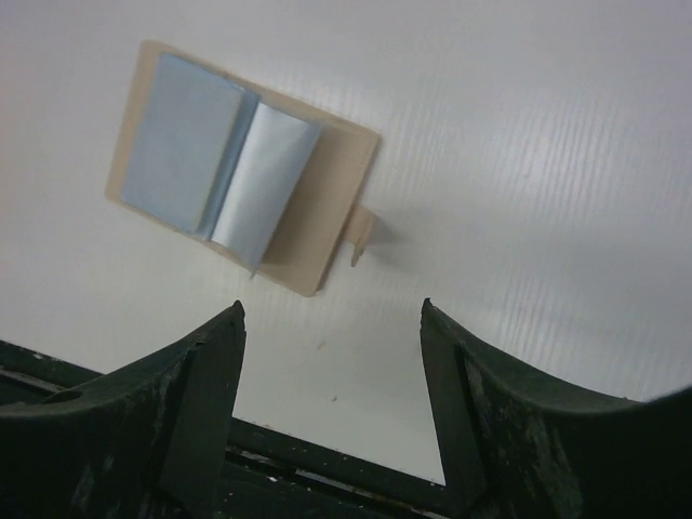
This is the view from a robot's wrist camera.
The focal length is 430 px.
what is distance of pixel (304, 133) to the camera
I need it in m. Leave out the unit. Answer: 0.244
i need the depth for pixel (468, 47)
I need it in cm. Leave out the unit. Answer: 22.6
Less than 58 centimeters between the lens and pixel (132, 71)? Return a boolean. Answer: true
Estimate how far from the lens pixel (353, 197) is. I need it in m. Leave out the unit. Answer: 0.248
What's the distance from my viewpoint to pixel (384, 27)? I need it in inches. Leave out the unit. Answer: 9.2
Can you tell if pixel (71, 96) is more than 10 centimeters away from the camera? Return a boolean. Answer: true
